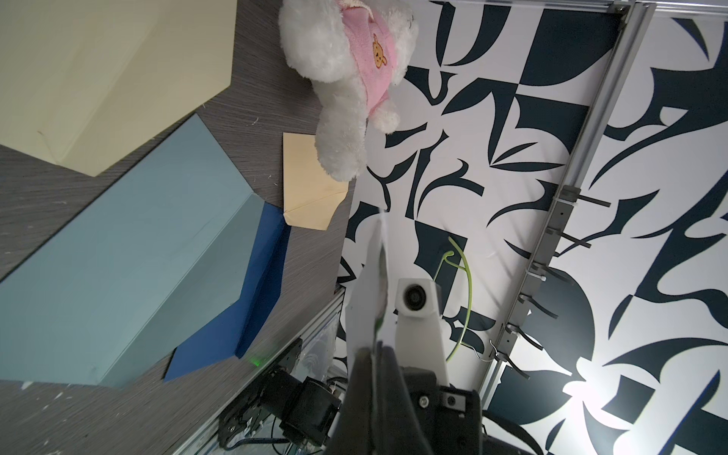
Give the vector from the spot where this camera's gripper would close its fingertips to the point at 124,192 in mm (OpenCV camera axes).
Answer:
(-197, -70, 107)

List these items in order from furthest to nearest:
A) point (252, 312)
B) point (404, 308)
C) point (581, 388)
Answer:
point (581, 388) > point (252, 312) > point (404, 308)

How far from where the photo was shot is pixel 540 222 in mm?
560

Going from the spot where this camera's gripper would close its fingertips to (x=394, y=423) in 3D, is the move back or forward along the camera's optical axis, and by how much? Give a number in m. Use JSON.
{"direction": "back", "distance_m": 0.034}

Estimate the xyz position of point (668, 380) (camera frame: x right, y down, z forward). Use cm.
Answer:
(61.7, 31.6, 52.5)

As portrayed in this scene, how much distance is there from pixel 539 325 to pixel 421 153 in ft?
1.556

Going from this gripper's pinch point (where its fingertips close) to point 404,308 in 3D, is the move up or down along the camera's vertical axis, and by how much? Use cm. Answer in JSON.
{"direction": "down", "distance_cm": 2.3}

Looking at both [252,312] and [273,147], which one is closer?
[273,147]

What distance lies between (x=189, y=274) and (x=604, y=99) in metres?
0.713

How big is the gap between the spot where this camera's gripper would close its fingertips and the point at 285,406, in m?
0.464

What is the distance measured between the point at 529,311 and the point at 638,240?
0.246 meters

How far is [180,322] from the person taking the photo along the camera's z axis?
0.270 m

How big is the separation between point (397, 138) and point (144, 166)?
0.527 meters

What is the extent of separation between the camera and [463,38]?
55.8 cm

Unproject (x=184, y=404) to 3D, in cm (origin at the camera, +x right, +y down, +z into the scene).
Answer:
(-24.1, 22.6, 32.9)

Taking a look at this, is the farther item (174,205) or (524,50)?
(524,50)

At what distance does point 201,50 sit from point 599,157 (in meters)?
0.668

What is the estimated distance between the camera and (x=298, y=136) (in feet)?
1.231

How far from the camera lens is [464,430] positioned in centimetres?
17.2

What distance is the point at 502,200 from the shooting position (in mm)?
581

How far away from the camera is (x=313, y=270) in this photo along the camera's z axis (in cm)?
55.5

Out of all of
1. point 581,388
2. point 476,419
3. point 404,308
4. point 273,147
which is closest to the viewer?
point 476,419

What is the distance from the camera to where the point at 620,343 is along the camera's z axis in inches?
21.49

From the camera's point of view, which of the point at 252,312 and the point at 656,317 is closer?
the point at 252,312

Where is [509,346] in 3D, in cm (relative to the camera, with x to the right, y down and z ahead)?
(32.9, 28.5, 60.4)

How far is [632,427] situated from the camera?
56.2 centimetres

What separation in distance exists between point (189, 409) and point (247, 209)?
265 mm
